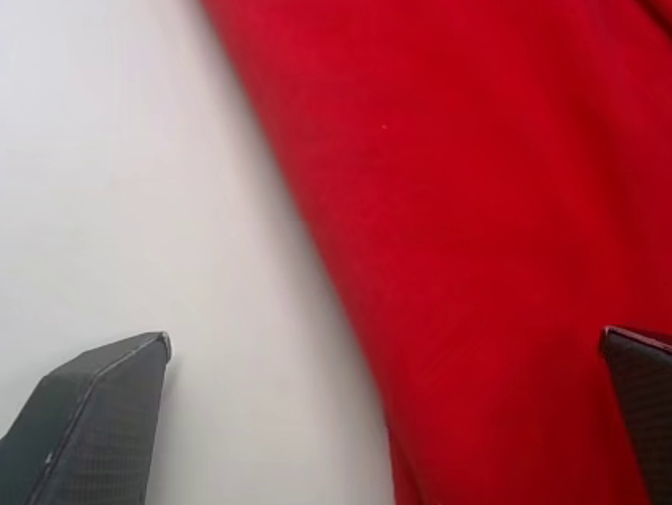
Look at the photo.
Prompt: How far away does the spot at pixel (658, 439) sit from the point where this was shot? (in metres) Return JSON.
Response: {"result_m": 0.082}

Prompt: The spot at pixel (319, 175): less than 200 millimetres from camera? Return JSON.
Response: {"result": true}

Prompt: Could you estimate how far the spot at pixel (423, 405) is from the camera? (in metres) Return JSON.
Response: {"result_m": 0.089}

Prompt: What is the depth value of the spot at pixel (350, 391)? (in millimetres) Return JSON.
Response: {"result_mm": 107}

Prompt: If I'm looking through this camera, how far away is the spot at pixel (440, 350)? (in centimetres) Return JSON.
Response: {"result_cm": 9.4}

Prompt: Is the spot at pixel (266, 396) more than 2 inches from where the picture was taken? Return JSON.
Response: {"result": true}

